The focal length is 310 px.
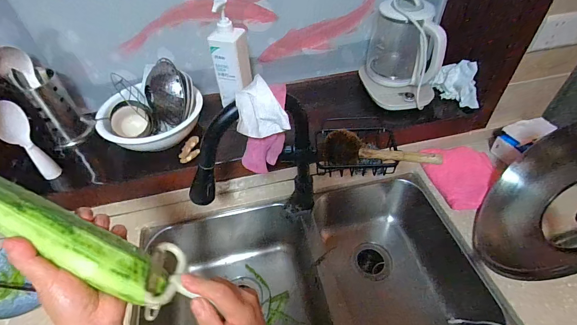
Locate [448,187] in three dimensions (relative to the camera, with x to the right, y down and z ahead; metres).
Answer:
(0.405, 0.062, 0.776)

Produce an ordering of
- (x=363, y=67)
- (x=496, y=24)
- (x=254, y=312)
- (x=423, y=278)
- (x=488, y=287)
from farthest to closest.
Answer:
(x=363, y=67) → (x=423, y=278) → (x=496, y=24) → (x=488, y=287) → (x=254, y=312)

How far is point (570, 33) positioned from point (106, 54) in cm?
108.4

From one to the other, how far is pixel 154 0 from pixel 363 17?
0.528 metres

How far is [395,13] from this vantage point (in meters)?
0.731

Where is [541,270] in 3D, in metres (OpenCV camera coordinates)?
(0.455, 0.193, 0.550)

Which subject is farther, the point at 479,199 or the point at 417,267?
the point at 417,267

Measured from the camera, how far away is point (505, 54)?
2.371 feet

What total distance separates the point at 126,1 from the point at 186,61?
0.183 m

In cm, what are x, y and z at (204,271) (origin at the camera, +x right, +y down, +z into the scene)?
(-23.8, 31.1, 89.0)

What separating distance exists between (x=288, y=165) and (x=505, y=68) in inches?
22.85

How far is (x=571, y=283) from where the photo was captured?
60.1 cm

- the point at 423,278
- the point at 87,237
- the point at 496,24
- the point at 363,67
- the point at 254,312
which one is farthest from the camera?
the point at 363,67

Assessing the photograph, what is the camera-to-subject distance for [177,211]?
0.779 meters

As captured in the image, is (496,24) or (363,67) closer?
(496,24)

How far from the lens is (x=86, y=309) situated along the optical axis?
309mm

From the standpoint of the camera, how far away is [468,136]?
33.50 inches

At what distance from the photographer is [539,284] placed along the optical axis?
1.985 feet

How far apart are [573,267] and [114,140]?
91.3 centimetres

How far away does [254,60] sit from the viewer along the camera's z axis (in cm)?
85.9

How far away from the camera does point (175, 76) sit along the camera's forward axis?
2.302 feet

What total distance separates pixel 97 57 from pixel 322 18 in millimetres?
583

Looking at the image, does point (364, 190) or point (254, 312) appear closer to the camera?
point (254, 312)
